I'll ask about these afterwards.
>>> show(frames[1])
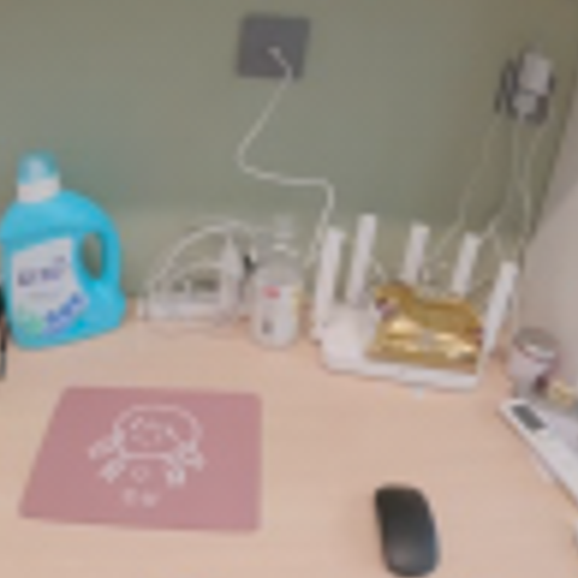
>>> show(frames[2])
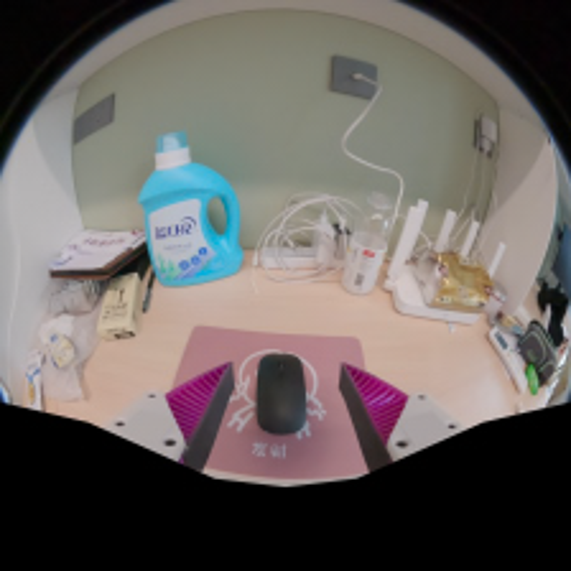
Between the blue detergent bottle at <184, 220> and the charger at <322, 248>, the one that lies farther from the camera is the charger.
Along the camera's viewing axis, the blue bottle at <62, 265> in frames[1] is 66.8 cm out.
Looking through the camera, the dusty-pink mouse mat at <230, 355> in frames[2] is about 29.8 cm away.
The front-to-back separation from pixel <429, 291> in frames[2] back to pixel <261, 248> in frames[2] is 13.2 cm.
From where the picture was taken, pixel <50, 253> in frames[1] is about 65.4 cm away.
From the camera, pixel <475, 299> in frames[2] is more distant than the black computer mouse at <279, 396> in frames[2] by 9.2 cm.
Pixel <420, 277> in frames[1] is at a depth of 81.8 cm.
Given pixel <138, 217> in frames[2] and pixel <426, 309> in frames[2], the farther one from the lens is pixel <138, 217> in frames[2].
